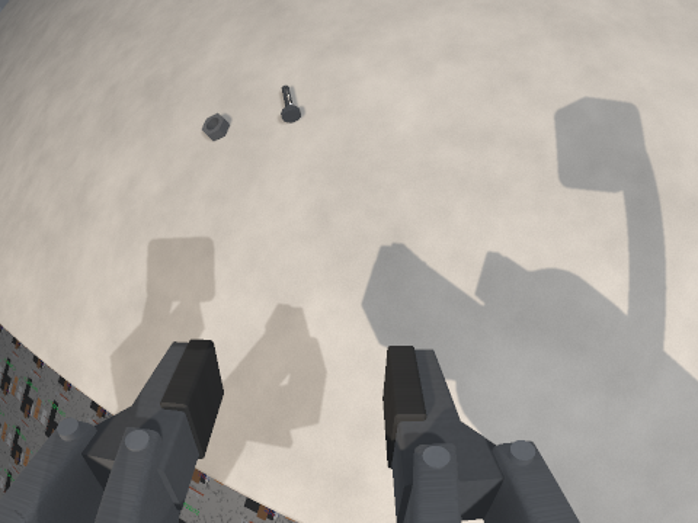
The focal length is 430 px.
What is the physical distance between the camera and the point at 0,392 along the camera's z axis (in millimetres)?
1435

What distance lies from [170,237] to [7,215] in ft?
0.85

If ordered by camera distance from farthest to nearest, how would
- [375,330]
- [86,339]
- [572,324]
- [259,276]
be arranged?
[86,339]
[259,276]
[375,330]
[572,324]

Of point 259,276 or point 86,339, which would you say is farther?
point 86,339

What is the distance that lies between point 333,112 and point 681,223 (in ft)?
0.67

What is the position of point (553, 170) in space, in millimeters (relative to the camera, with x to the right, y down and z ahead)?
(103, -46, 199)

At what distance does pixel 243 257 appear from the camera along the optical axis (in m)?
0.24

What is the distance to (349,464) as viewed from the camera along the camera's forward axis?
185 mm

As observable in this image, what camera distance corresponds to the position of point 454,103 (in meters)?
0.23

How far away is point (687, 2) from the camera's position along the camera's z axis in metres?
0.20

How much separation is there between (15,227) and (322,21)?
346 millimetres

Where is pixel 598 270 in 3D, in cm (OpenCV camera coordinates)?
(11.5, 0.4, 17.8)

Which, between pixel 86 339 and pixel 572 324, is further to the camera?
pixel 86 339

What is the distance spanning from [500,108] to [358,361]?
0.15 m

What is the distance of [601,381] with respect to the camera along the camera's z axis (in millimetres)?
163

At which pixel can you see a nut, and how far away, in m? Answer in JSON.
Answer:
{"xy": [214, 124], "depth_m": 0.278}

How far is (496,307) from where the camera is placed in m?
0.19

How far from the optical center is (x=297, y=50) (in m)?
0.28

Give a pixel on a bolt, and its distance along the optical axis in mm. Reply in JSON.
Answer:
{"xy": [290, 111], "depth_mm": 249}
